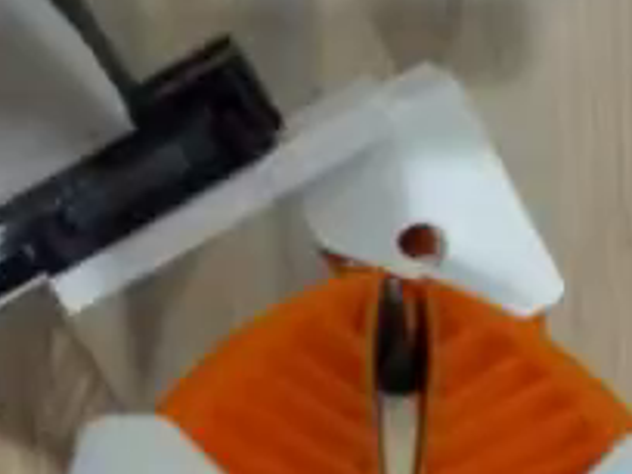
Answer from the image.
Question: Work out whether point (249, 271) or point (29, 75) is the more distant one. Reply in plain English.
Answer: Between point (249, 271) and point (29, 75), the object deeper in the scene is point (249, 271).

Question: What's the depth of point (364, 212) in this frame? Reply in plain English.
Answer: The camera is separated from point (364, 212) by 227 mm.

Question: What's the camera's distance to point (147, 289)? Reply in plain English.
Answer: As far as I can tell, point (147, 289) is 413 mm from the camera.

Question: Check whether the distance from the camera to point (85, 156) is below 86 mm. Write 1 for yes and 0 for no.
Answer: 0

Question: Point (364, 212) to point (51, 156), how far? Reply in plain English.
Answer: The direct distance between point (364, 212) and point (51, 156) works out to 63 mm.

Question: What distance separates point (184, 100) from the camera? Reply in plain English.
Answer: Point (184, 100) sits 210 mm from the camera.

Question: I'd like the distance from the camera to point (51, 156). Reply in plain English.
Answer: In this image, the depth of point (51, 156) is roughly 200 mm.

